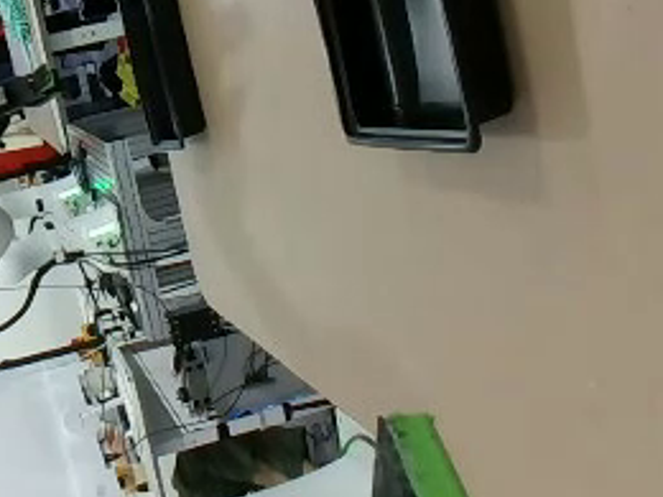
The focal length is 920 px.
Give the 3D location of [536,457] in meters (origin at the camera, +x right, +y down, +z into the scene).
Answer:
(0.105, 0.103, 0.449)

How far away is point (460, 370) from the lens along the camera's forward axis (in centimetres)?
51.0

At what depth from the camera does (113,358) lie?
275.2 cm

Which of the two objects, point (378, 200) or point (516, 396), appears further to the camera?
point (378, 200)

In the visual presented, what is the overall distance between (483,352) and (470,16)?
0.186 meters

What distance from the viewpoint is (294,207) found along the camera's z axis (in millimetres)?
711

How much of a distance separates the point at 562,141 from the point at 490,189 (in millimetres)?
67

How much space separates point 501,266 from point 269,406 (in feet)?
8.990

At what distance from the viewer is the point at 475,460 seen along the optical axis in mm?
519

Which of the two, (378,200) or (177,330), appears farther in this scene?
(177,330)

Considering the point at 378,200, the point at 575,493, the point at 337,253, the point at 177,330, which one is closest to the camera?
the point at 575,493

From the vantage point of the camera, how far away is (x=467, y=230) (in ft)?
1.526

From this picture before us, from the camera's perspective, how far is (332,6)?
1.565 ft

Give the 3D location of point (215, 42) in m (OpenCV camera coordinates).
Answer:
(-0.098, -0.180, 0.786)

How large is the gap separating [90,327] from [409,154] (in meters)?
2.558

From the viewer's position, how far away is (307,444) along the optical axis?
311.2cm

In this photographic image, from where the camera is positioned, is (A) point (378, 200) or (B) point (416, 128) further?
(A) point (378, 200)

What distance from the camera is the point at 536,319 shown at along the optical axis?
42.2 cm

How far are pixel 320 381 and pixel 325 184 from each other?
0.618 ft

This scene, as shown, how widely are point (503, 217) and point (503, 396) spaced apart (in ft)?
0.326

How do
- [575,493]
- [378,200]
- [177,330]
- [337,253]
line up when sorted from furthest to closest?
[177,330] > [337,253] > [378,200] > [575,493]

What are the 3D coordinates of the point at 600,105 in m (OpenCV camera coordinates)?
(0.103, -0.053, 0.339)

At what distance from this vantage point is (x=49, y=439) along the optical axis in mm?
2619
